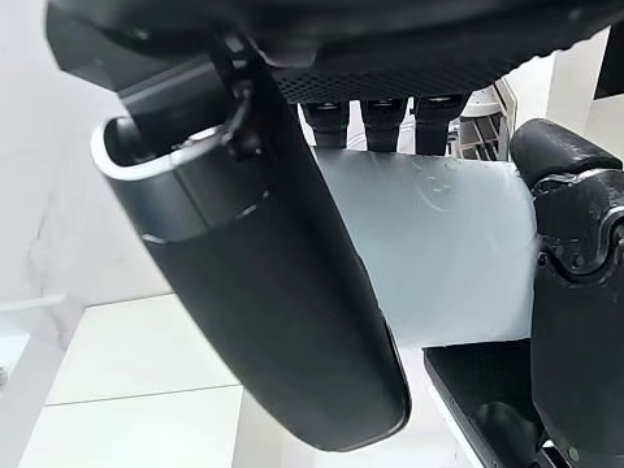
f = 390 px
Relative to the camera, the surface at (568, 156) sits at a depth of 10cm.
In camera coordinates, the surface at (527, 193) has a depth of 10cm.
From where the picture was taken, the surface at (532, 297) is about 10cm away.
